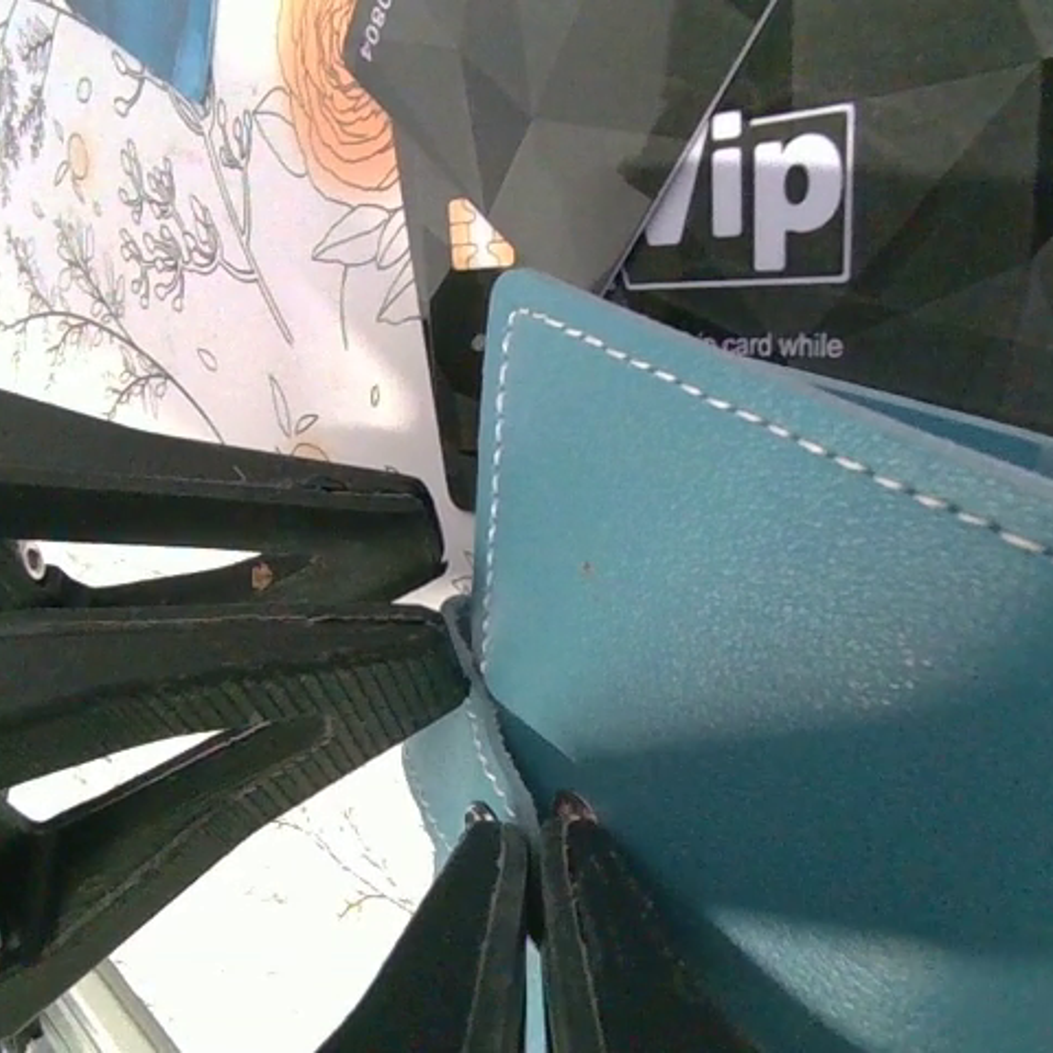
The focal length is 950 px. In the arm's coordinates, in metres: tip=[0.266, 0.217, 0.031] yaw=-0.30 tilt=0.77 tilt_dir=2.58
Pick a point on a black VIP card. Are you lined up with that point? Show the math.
Black VIP card: pixel (933, 235)
Spot straight below the gripper: (689, 780)
Offset right in the picture ~ 0.024 m
Offset up in the picture ~ 0.061 m
Picture right, in the arm's axes = (cos(yaw), sin(yaw)) = (cos(-0.30), sin(-0.30)) = (0.955, -0.296)
Picture up, in the arm's axes = (-sin(yaw), cos(yaw)) = (0.296, 0.955)
Move = offset right * picture right + offset up * picture up = 0.024 * (0.955, -0.296) + 0.061 * (0.296, 0.955) = (0.041, 0.051) m
Goal = tip + move = (0.266, 0.217) + (0.041, 0.051) = (0.307, 0.268) m
Distance to move = sqrt(0.041**2 + 0.051**2) = 0.065 m
Lined up (within 0.02 m)? 0.065 >= 0.02, so no
